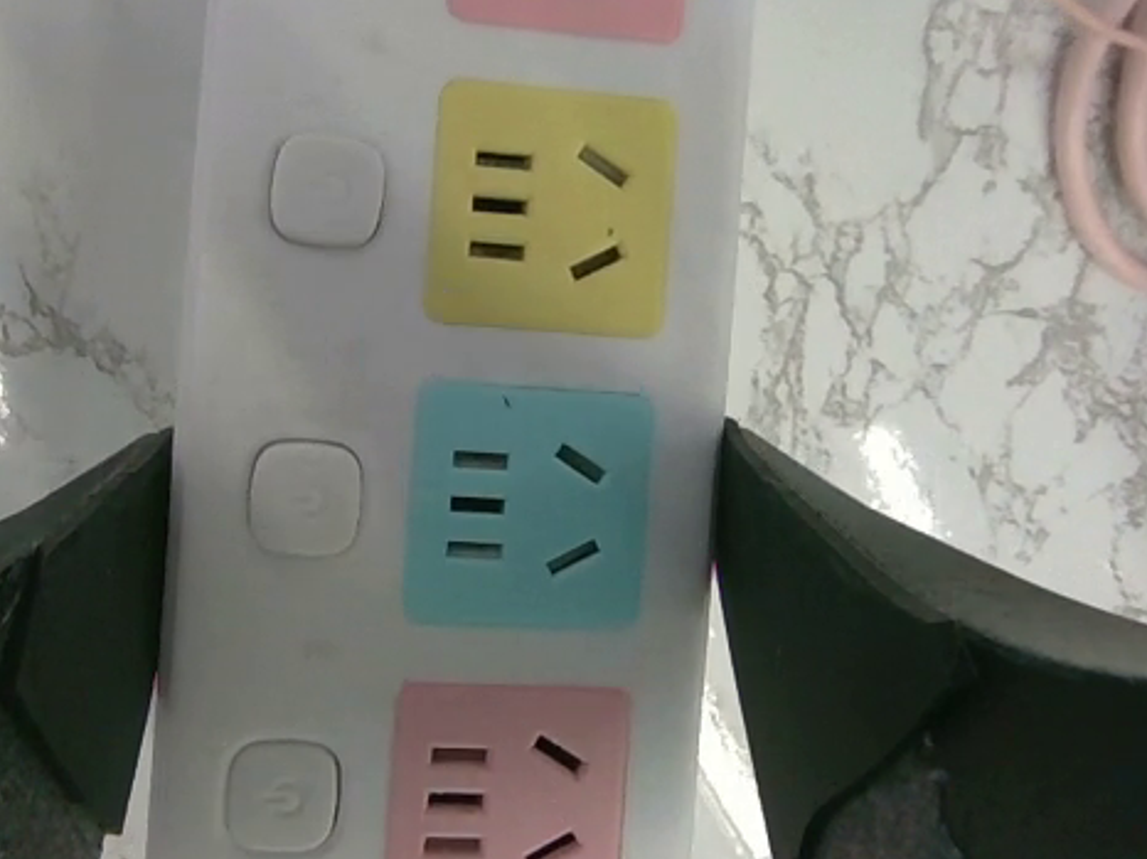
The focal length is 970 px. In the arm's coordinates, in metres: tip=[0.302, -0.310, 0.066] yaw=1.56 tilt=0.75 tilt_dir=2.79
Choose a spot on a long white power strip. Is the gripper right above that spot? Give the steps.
Long white power strip: at (456, 321)
Going straight down, the gripper lands at: (446, 457)
Error right in the picture ≈ -0.004 m
Error up in the picture ≈ 0.024 m
Picture right, in the arm's axes = (cos(yaw), sin(yaw)) = (cos(1.56), sin(1.56)) = (0.011, 1.000)
Picture up, in the arm's axes = (-sin(yaw), cos(yaw)) = (-1.000, 0.011)
Move = error right × picture right + error up × picture up = -0.004 × (0.011, 1.000) + 0.024 × (-1.000, 0.011) = (-0.024, -0.004) m
Target = tip + move = (0.302, -0.310) + (-0.024, -0.004) = (0.278, -0.314) m
Distance to move = √((-0.024)² + (-0.004)²) = 0.024 m
Lined up (within 0.02 m)? 0.024 ≥ 0.02, so no
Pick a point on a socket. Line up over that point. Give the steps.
Socket: at (510, 774)
Going straight down, the gripper lands at: (446, 457)
Error right in the picture ≈ 0.000 m
Error up in the picture ≈ -0.038 m
Picture right, in the arm's axes = (cos(yaw), sin(yaw)) = (cos(1.56), sin(1.56)) = (0.011, 1.000)
Picture up, in the arm's axes = (-sin(yaw), cos(yaw)) = (-1.000, 0.011)
Move = error right × picture right + error up × picture up = 0.000 × (0.011, 1.000) + (-0.038) × (-1.000, 0.011) = (0.038, 0.000) m
Target = tip + move = (0.302, -0.310) + (0.038, 0.000) = (0.340, -0.310) m
Distance to move = √(0.038² + 0.000²) = 0.038 m
Lined up already (within 0.02 m)? 0.038 ≥ 0.02, so no
